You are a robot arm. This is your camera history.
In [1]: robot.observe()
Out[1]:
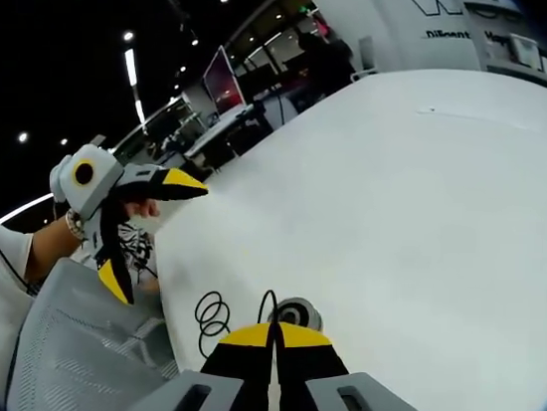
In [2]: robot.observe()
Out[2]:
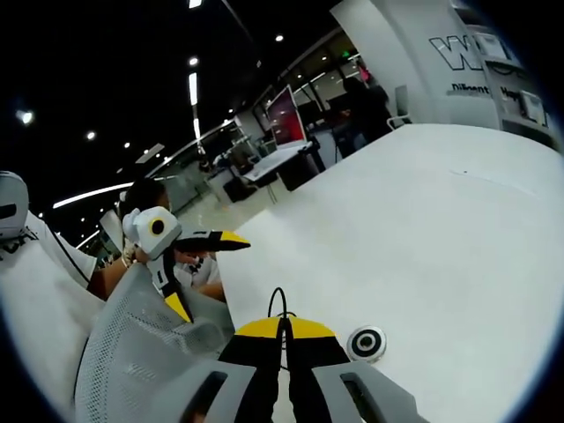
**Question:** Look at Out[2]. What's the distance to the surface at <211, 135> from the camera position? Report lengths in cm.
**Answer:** 456.4 centimeters.

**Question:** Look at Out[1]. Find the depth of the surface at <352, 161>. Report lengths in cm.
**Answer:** Its depth is about 30.2 centimeters.

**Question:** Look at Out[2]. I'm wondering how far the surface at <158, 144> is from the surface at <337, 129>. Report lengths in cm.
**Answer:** Somewhere around 421.2 centimeters.

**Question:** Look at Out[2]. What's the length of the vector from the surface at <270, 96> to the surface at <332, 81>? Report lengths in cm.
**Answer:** 189.3 centimeters

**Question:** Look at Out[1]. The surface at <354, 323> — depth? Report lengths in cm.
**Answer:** 13.1 centimeters or so.

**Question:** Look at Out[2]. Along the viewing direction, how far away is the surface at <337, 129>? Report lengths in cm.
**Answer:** Estimated at 180.9 centimeters.

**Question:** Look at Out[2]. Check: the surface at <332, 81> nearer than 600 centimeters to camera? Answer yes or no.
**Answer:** Yes

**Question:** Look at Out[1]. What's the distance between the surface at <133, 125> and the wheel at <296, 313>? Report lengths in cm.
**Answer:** I'd say 566.3 centimeters.

